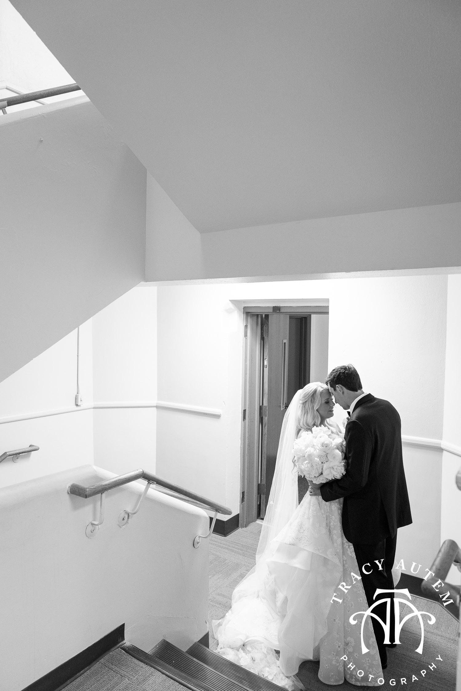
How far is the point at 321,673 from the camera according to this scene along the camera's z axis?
304 cm

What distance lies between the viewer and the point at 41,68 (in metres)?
4.80

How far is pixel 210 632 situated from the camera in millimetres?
3551

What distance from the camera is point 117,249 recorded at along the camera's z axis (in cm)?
269

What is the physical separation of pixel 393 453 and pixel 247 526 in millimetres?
2890

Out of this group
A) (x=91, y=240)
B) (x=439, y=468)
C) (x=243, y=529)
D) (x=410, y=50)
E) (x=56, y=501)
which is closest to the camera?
(x=410, y=50)

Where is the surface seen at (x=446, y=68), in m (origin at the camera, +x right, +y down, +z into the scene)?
(0.63, -0.81, 1.41)

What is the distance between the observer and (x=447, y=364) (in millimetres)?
3797

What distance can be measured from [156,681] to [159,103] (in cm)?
247

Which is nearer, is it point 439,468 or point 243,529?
point 439,468

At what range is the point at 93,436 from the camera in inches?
210

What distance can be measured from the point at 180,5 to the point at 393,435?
257 cm

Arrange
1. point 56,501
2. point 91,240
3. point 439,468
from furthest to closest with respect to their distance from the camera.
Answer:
point 439,468
point 91,240
point 56,501

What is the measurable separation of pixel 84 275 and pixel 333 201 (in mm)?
1304

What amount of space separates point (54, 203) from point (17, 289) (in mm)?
457

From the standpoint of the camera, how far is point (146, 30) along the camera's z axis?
166 centimetres

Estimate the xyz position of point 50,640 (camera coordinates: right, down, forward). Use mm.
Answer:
(-777, 1278, 2098)

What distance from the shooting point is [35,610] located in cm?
204

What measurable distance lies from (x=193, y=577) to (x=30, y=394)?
2389 millimetres

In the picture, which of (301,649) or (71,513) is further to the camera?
(301,649)

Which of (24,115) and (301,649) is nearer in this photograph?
(24,115)

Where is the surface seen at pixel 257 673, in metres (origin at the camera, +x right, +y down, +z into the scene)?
(0.17, 2.06, 3.04)

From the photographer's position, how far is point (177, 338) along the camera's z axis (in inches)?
215
